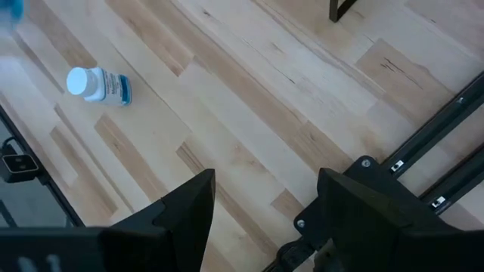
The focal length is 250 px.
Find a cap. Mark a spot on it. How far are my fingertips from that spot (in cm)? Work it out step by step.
Where the fingertips would meet: pixel (270, 180), depth ≈ 10.9 cm
Cap: pixel (81, 76), depth ≈ 33.7 cm
Ahead = object depth - fingertip depth = 33.7 - 10.9 = 22.8 cm
Right of the fingertips ≈ -24.0 cm
Down from the fingertips ≈ -10.5 cm
Total distance = sqrt(ahead^2 + right^2 + down^2) = sqrt(22.8^2 + (-24.0)^2 + (-10.5)^2) = 34.7 cm
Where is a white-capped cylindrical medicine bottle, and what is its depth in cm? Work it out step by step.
Position in the image: (101, 86)
Edges: (96, 101), (102, 69)
Span in the image = sqrt((102 - 96)^2 + (101 - 69)^2) = 33 px
Physical span ≈ 4.9 cm
Depth = focal length * physical span / span in the image = 250 * 4.9 / 33 = 37.1 cm
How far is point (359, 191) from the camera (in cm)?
8.0
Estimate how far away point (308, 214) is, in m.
0.300
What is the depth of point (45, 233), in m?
0.035
